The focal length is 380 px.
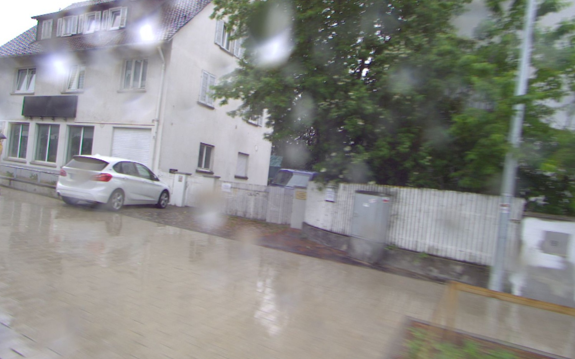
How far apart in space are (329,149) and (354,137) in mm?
689

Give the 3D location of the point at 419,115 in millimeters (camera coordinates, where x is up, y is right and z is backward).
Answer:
(1300, 2755, -8224)

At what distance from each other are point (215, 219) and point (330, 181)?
173 inches

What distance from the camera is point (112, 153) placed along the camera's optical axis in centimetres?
1661

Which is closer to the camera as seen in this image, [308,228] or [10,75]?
[308,228]

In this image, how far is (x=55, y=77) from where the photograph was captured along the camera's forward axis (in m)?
18.7

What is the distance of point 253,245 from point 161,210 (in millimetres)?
5573

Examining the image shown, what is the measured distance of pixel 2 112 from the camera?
2079 cm

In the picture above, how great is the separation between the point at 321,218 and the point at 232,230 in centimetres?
242

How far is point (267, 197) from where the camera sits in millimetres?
13031

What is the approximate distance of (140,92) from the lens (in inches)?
627

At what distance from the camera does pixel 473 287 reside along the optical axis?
6.77 m

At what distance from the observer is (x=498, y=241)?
6660mm

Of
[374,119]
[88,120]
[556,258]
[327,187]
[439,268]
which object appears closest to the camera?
[556,258]

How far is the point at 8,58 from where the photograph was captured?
19.6 m

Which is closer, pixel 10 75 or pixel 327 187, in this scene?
pixel 327 187

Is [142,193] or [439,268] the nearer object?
[439,268]

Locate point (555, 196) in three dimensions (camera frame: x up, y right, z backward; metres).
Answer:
(-0.33, 5.15, -7.71)

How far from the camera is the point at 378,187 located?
327 inches

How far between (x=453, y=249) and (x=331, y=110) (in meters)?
4.58

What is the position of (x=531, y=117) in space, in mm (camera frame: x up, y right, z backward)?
(1012, 4142, -6819)

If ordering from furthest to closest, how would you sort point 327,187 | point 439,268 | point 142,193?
point 142,193 → point 327,187 → point 439,268

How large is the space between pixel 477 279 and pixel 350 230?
2846 millimetres
